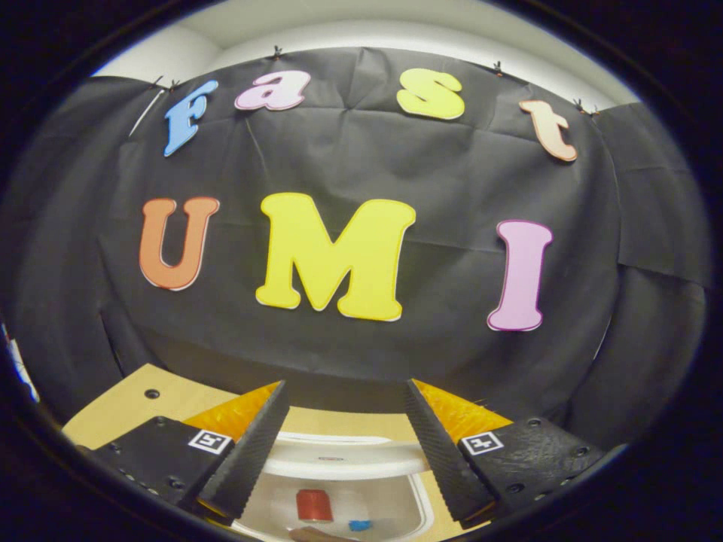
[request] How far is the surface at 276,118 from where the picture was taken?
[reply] 50.6 centimetres.
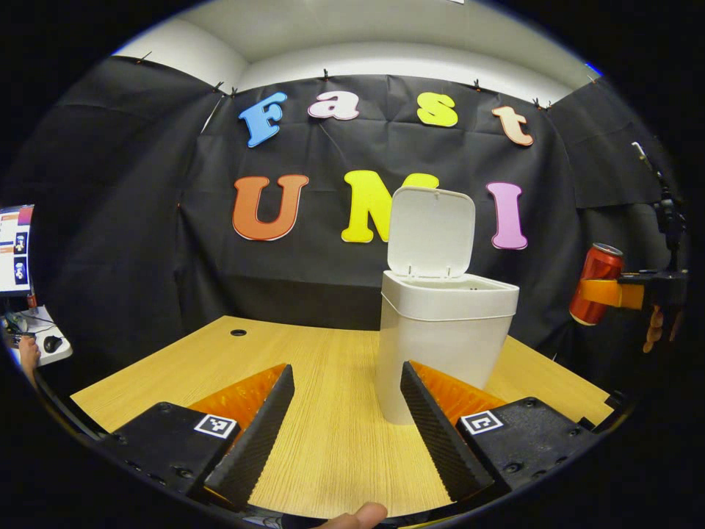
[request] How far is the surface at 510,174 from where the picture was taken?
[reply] 70.6 centimetres.
